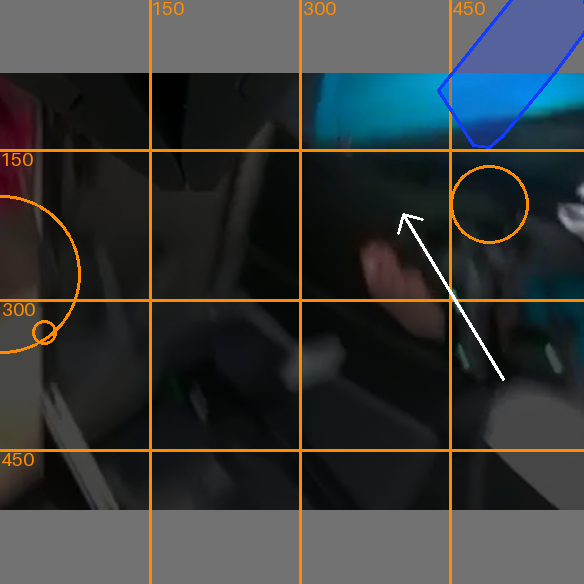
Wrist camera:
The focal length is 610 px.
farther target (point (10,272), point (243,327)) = point (243,327)
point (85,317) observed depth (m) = 1.96
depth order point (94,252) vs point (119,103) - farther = point (94,252)
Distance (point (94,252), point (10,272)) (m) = 1.49
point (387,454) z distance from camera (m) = 1.79
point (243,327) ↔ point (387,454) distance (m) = 0.55
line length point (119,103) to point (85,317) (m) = 2.01
